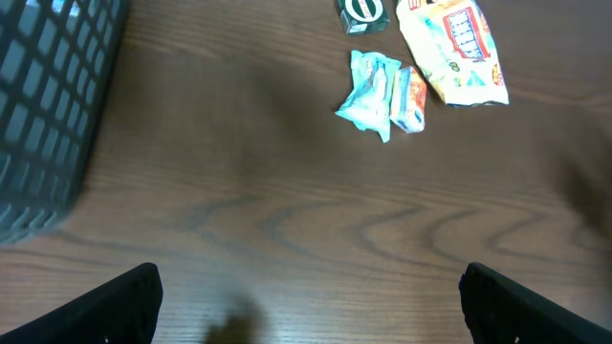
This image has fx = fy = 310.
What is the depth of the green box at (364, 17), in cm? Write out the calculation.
Physical span ≈ 7.0 cm
Edges: (340, 17), (388, 17)
Span in pixels = 388 − 340 = 48 px
Distance = focal length × physical span ÷ span in pixels = 310 × 7.0 ÷ 48 = 45.2 cm
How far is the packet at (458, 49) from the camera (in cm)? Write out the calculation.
Physical span ≈ 11.1 cm
Edges: (415, 61), (493, 41)
Span in pixels = √((493 − 415)² + (61 − 41)²) = 81 px
Distance = focal length × physical span ÷ span in pixels = 310 × 11.1 ÷ 81 = 42.5 cm
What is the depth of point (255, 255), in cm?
36.0
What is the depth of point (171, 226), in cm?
35.0
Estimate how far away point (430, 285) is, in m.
0.389
